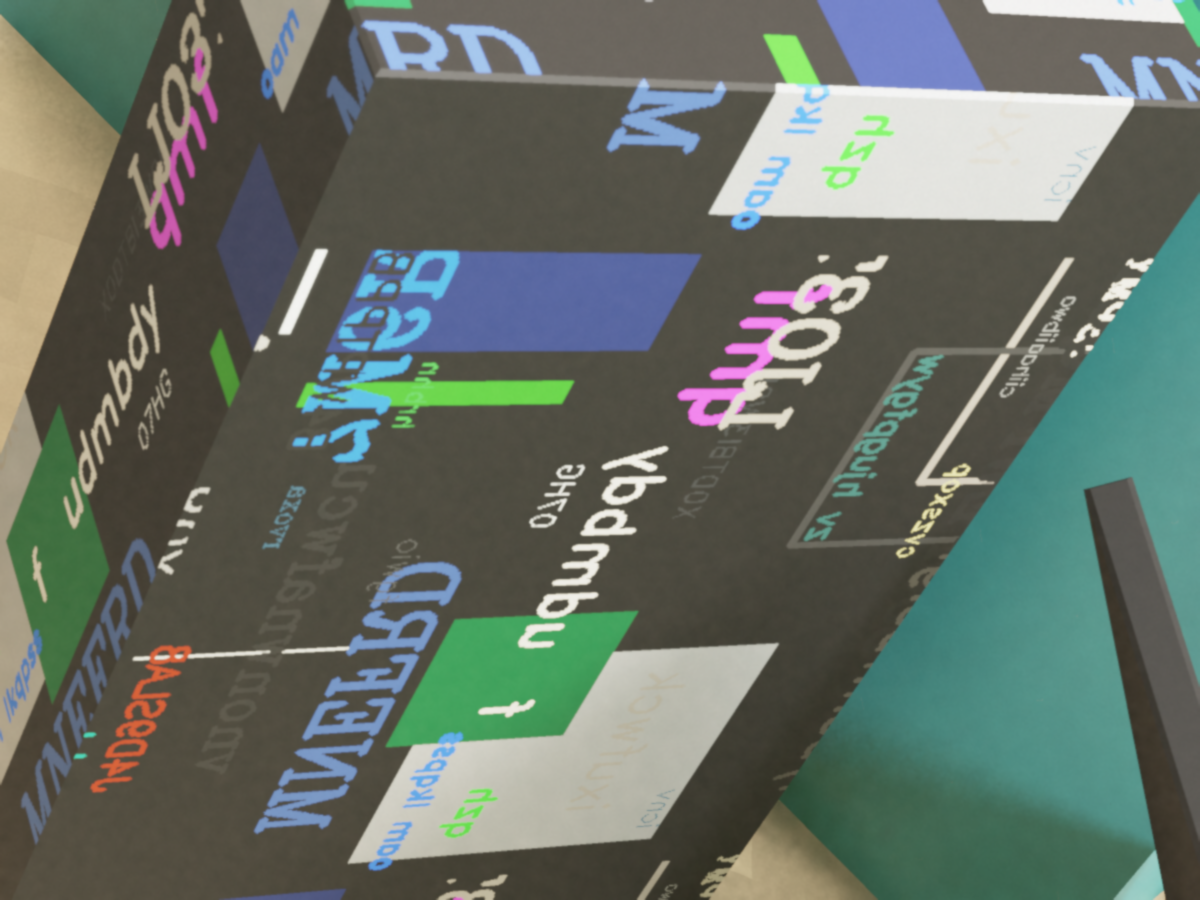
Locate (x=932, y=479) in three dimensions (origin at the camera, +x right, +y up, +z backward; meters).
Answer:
(0.056, -0.005, -0.579)

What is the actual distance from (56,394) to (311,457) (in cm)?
6.8

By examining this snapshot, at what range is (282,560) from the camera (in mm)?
536

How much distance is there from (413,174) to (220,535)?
0.262 ft

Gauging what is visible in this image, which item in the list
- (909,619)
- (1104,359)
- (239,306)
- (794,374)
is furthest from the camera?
(909,619)

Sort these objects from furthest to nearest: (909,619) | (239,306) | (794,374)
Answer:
(909,619) → (794,374) → (239,306)

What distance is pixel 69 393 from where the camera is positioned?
56.0 centimetres

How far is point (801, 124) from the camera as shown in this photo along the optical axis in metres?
0.492

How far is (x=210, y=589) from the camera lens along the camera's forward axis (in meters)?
0.536

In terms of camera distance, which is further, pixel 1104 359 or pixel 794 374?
pixel 1104 359

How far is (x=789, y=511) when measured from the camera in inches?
22.55

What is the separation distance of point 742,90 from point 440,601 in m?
0.118

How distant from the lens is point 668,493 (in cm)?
55.6

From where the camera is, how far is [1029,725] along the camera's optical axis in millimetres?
658

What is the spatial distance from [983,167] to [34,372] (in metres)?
0.166

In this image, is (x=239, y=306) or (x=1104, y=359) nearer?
(x=239, y=306)

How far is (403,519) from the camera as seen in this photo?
0.538m

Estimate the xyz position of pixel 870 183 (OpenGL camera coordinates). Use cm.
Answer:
(4.0, 4.0, -50.8)

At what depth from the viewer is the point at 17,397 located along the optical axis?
0.706 m

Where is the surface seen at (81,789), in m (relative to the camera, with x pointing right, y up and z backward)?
(-0.086, -0.056, -0.569)

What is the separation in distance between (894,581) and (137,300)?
5.87 inches

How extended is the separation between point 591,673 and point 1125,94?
0.477ft
